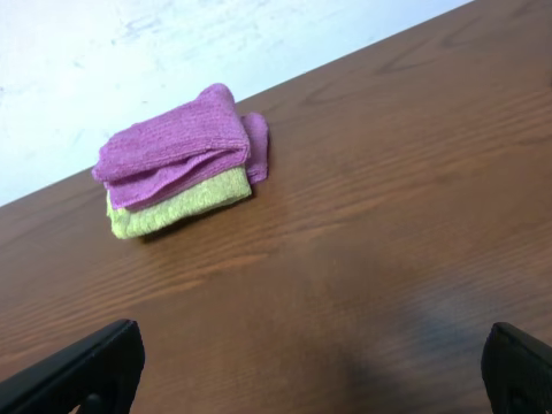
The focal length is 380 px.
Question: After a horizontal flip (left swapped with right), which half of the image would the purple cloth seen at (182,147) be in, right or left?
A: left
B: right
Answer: B: right

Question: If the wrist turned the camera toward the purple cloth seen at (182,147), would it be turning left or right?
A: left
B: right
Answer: A: left

